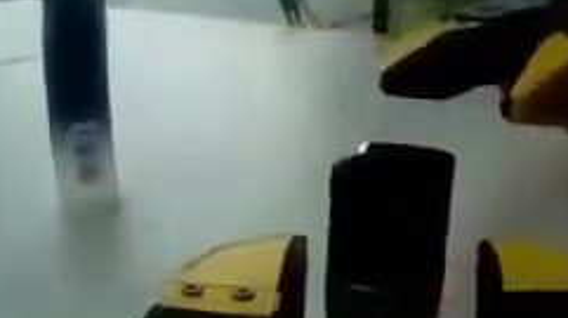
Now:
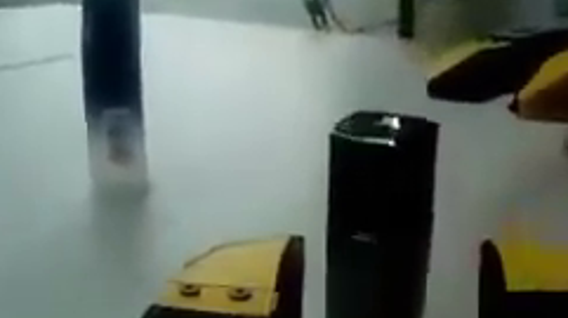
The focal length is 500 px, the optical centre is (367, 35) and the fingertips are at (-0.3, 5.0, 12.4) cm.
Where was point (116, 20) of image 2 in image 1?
[80, 24]
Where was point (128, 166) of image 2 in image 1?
[97, 183]
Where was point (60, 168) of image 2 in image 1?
[31, 169]
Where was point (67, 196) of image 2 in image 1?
[38, 202]
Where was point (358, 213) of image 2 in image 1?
[359, 258]
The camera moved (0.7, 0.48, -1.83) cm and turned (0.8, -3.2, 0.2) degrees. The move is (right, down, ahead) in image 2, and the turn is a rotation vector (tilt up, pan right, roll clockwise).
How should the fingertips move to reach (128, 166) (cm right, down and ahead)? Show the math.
Match in image 1: (97, 183)
Lens distortion: too large to triangulate
Estimated depth ~ 22.5 cm
Right of the camera ~ -12.0 cm
Down from the camera ~ 6.6 cm
From the fingertips = (right, down, depth) - fingertips = (-12.0, 6.6, 22.5) - (-0.3, 5.0, 12.4) = (-11.7, 1.6, 10.1) cm
If I closed now, would that point be between the fingertips? no
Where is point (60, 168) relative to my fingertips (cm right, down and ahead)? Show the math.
Match in image 1: (31, 169)
Lens distortion: too large to triangulate
Estimated depth ~ 26.6 cm
Right of the camera ~ -19.6 cm
Down from the camera ~ 8.5 cm
From the fingertips = (right, down, depth) - fingertips = (-19.6, 8.5, 26.6) - (-0.3, 5.0, 12.4) = (-19.3, 3.5, 14.2) cm
If I closed now, would that point be between the fingertips? no
